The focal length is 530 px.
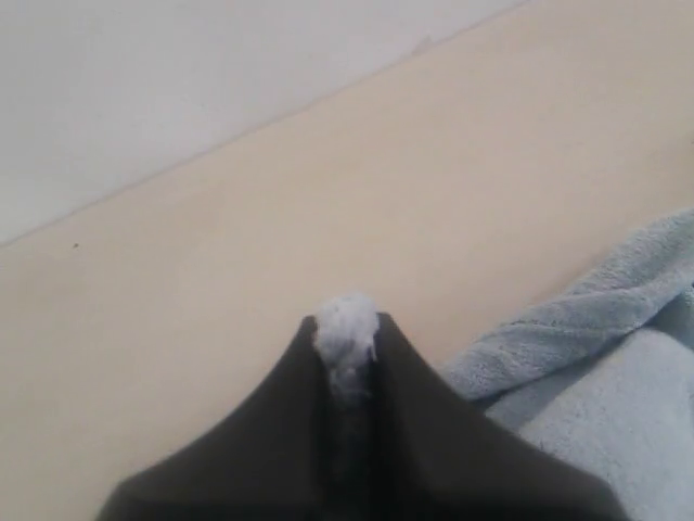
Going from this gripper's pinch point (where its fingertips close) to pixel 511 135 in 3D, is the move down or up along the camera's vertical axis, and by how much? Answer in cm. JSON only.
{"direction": "up", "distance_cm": 10.8}

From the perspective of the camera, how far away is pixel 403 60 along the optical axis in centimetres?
48.9

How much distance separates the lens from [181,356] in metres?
0.375

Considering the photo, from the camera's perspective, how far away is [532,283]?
0.329 meters

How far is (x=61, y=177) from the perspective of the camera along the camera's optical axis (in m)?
0.454

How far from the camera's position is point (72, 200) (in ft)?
1.558

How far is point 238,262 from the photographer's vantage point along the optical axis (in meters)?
0.411

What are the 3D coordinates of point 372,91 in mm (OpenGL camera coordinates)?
(25, 130, -480)

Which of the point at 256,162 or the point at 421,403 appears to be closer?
the point at 421,403

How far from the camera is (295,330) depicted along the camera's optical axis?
1.183 ft

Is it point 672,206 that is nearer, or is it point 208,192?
point 672,206

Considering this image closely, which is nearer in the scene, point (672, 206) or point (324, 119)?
point (672, 206)

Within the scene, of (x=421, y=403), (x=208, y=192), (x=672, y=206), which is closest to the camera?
(x=421, y=403)

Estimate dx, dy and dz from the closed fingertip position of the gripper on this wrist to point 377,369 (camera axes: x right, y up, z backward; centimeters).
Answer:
(0.4, 0.9, 2.7)

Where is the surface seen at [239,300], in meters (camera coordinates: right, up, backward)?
(-0.077, -0.047, -0.389)

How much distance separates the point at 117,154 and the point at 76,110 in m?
0.052

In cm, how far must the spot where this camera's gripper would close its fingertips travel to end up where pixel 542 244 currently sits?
25.6

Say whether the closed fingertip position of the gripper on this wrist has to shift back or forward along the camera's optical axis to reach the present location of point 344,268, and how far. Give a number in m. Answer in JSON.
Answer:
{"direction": "forward", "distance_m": 0.260}

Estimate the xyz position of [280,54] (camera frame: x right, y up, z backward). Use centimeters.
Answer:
(-5.3, 14.9, -44.0)

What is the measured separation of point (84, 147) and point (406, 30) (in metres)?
0.288

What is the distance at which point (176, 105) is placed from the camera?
1.448 feet

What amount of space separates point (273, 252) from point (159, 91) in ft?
0.521

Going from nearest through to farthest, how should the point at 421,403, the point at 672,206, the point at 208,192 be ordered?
the point at 421,403 → the point at 672,206 → the point at 208,192

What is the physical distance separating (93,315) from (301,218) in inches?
7.15

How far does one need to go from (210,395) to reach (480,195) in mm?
228

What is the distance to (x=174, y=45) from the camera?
0.405 m

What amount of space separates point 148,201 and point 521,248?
1.060 feet
